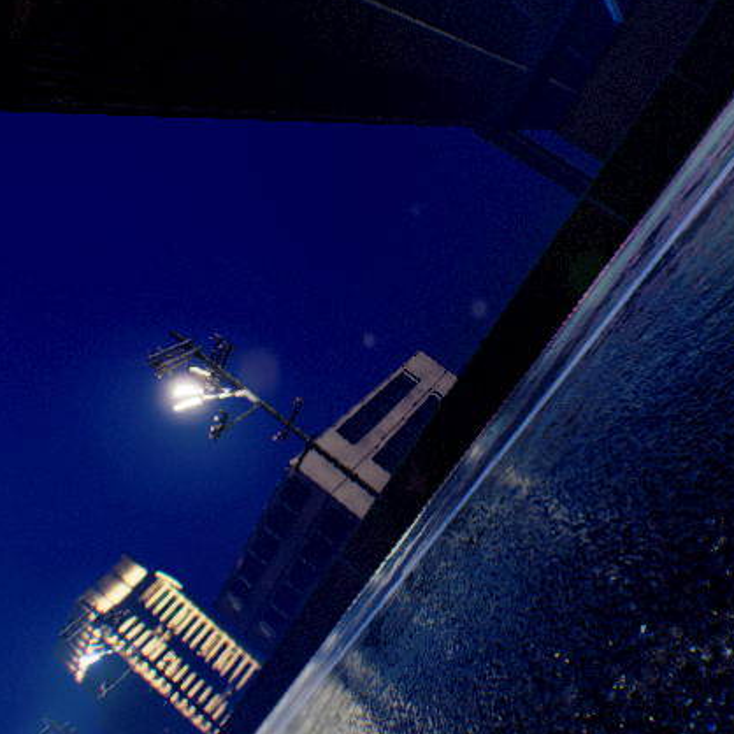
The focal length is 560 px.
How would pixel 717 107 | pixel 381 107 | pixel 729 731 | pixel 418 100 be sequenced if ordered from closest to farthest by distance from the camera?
pixel 729 731
pixel 717 107
pixel 381 107
pixel 418 100

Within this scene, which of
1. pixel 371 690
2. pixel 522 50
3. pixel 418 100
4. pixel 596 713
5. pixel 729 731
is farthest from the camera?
pixel 522 50

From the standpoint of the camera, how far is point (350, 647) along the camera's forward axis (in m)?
8.25

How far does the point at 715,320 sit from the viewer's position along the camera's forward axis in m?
2.07

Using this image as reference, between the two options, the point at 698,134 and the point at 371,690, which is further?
the point at 698,134

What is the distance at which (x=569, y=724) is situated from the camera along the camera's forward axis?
48.7 inches

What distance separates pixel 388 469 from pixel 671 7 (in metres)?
29.5

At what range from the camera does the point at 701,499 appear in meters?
1.30

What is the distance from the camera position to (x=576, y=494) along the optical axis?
2343 mm

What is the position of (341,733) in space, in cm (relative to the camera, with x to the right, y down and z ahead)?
(-15, 247, 405)

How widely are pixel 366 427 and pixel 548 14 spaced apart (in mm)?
32489

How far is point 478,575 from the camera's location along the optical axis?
317 cm

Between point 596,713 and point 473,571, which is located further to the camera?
point 473,571

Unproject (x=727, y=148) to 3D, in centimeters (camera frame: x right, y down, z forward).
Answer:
(372, -225, 532)

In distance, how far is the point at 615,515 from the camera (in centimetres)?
177

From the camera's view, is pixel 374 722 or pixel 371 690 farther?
pixel 371 690

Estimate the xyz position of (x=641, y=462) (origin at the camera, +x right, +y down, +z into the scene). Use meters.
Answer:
(0.93, 0.32, 1.84)

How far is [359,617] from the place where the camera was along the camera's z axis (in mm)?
11018

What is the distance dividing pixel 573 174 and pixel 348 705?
46615 millimetres

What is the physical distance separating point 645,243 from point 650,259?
6.20 ft

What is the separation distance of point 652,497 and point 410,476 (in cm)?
1568

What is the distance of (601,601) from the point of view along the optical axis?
4.82ft

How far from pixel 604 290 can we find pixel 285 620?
38.5 meters
